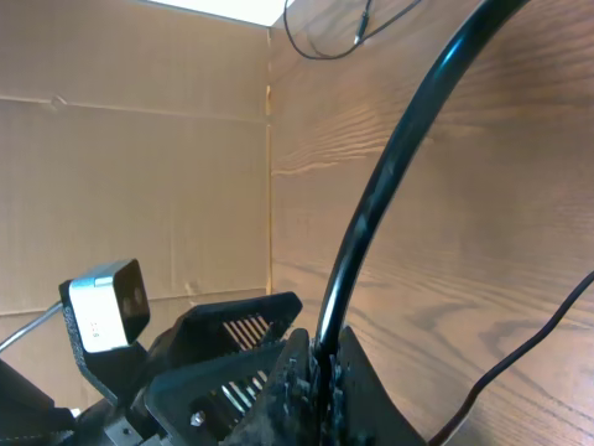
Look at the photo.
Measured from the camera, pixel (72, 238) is 772 mm away.
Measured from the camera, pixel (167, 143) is 840 mm away.
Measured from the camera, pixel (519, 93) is 366 mm away.
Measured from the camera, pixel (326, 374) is 73 mm away.
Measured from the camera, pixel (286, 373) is 73 mm away.
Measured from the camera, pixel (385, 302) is 555 mm away.
